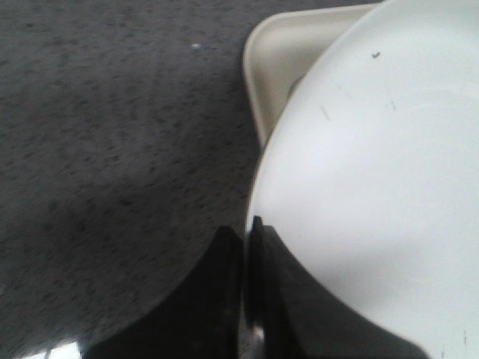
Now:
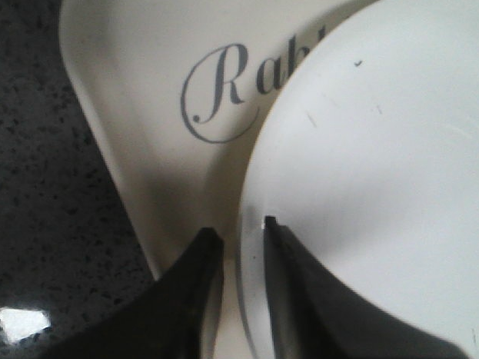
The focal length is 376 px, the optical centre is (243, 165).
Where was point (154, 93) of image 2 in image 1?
[272, 94]
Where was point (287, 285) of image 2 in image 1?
on the gripper
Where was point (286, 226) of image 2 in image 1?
moved
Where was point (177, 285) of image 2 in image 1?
on the gripper
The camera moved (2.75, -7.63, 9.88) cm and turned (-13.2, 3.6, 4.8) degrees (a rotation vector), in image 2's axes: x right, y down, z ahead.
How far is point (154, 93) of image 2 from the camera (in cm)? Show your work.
Same point in image 1: (272, 94)
Lens distortion: small
Without the rotation = (272, 94) rotated by (13.2, -3.6, -4.8) degrees = (239, -3)
Parallax in y = -3 - 93 = -96 px
Pixels from centre = -3 - 165 = -168 px
Depth = (focal length * move down - pixels from centre * move ahead) / parallax = (376 * (-7.63) - (-168) * 9.88) / (-96) = (-2868.88 - (-1659.84)) / (-96) = -1209.04 / (-96) = 12.6 cm
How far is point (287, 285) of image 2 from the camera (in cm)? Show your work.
Same point in image 1: it moves with the camera, so can't triangulate
Depth: about 9.7 cm
